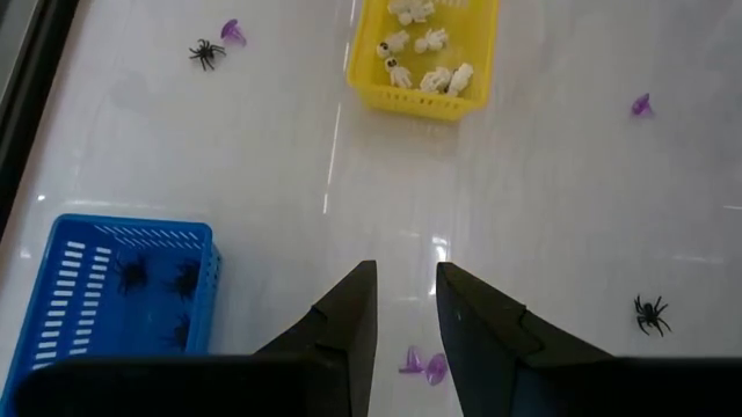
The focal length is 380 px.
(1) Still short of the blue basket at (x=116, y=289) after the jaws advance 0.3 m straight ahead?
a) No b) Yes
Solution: a)
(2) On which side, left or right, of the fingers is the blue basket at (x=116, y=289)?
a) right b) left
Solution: b)
